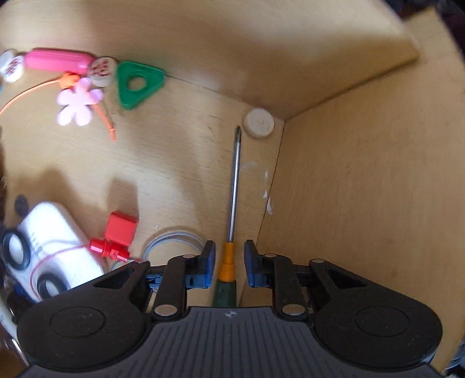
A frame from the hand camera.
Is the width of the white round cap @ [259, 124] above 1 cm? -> yes
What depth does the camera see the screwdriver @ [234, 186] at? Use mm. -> 176 mm
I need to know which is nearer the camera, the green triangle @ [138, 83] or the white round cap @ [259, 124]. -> the green triangle
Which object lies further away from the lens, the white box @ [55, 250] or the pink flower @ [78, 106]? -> the pink flower
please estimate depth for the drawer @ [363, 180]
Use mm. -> 100 mm
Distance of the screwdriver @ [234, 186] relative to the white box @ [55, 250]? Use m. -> 0.150 m
